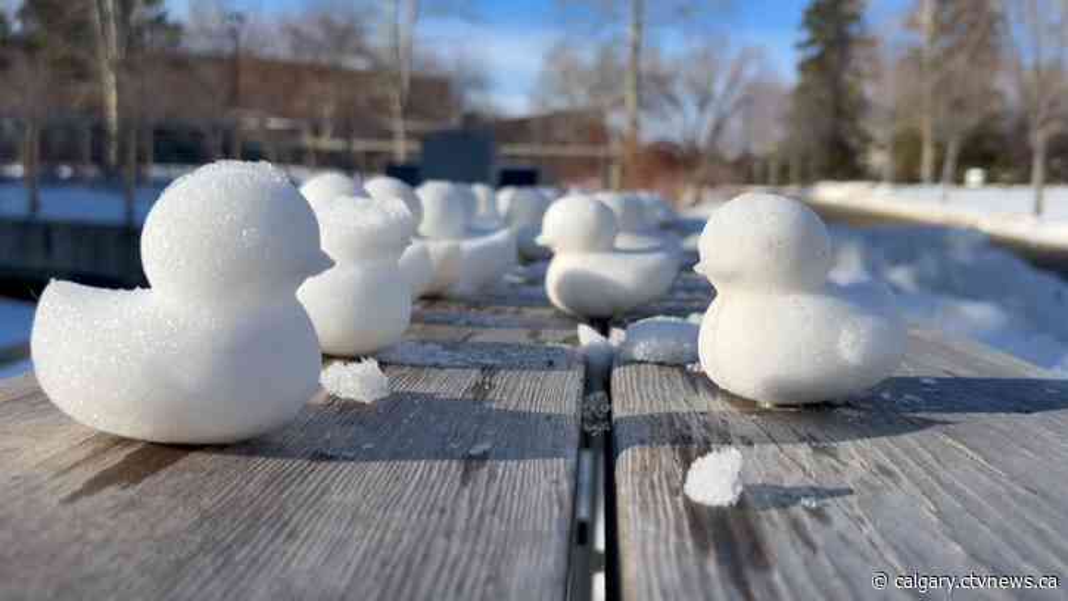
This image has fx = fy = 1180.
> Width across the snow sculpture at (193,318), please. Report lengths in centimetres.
approximately 9cm
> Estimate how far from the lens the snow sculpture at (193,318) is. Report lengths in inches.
approximately 14in
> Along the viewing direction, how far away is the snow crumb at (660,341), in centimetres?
approximately 46cm
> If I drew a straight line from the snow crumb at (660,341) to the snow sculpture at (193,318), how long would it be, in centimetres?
approximately 19cm
